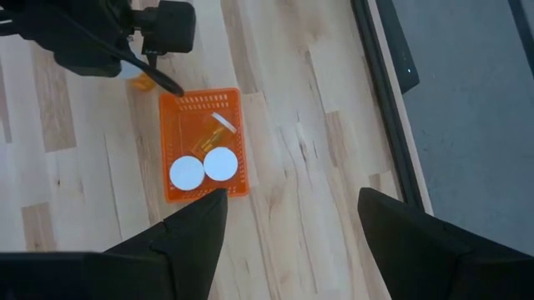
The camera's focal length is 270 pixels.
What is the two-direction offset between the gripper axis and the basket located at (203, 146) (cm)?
10.9 left, then 8.4 down
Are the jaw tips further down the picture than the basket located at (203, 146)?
yes
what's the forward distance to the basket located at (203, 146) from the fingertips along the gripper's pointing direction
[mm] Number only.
300
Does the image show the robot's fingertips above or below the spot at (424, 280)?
above
